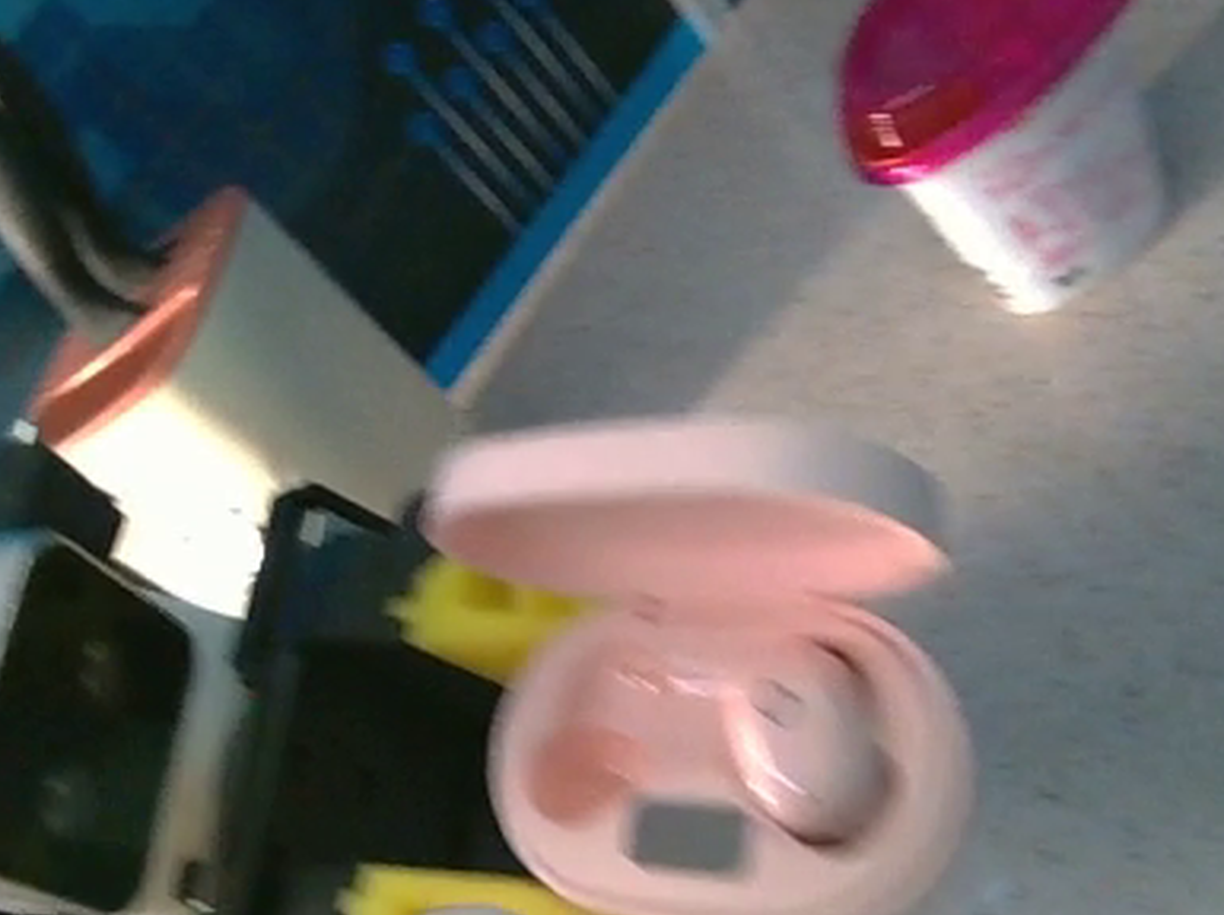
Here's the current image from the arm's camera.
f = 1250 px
How broad is the pink earbud seen at (802, 722)? -> 1.5 cm
What's the length of the vector from the pink charging case seen at (729, 541) to the pink earbud seen at (802, 722)? -> 2.2 cm
